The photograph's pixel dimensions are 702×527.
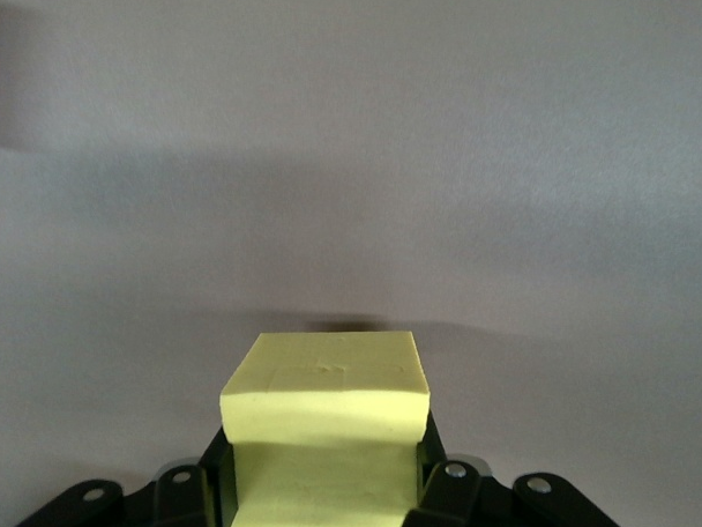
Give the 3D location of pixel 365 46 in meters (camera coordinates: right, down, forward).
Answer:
(0.006, -0.092, 0.190)

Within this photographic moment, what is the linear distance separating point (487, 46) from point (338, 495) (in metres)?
0.18

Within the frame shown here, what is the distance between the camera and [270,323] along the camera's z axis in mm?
216

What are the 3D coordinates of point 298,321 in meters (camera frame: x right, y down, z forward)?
(-0.025, 0.028, 0.215)

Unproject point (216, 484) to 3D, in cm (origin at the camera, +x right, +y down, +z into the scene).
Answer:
(-3.6, 5.9, 11.9)

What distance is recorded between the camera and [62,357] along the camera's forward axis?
0.23 m

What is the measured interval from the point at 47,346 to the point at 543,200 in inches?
9.79

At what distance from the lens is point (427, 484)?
0.11 metres

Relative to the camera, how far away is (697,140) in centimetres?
18.9

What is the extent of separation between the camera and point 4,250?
216 millimetres

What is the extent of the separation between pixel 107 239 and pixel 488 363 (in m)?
0.19

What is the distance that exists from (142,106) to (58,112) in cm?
3.9

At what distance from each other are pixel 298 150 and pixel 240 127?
0.03 metres

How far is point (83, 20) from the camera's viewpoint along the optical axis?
0.637 ft

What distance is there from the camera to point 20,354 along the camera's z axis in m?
0.23

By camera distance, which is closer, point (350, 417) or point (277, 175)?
point (350, 417)

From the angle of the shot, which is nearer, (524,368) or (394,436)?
(394,436)

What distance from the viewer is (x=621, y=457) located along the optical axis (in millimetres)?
218

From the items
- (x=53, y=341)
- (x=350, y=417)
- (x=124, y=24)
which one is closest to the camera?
(x=350, y=417)

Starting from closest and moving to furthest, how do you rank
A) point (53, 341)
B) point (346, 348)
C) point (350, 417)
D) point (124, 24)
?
point (350, 417) < point (346, 348) < point (124, 24) < point (53, 341)

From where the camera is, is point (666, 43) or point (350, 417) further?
point (666, 43)

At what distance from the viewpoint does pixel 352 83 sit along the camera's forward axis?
0.634ft
